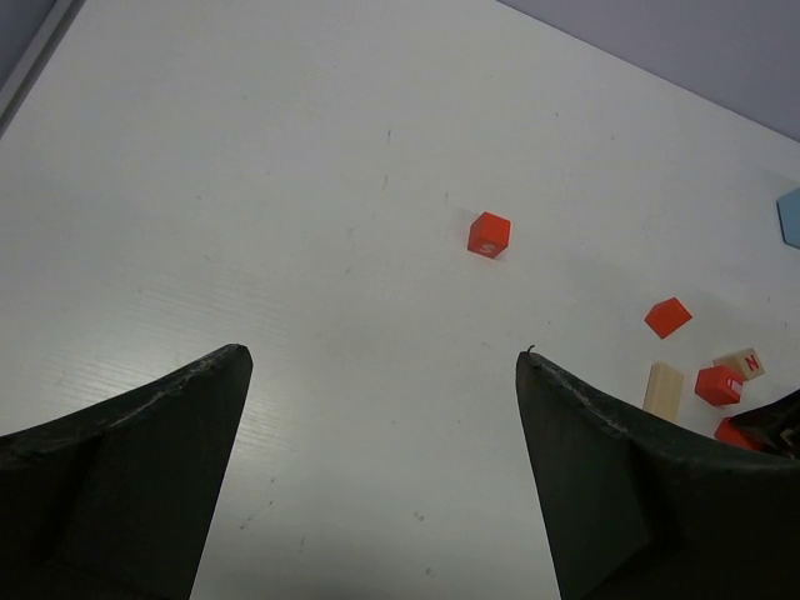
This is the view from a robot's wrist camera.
Laying a cloth over one half of the frame, right or left, which half leaves the tan block at (665, 384) uncovered?
Answer:
left
Which of the tan block at (665, 384) or the red cube at (490, 231) could be slid right, as the camera sees it, without getting any closer to the other?
Answer:
the tan block
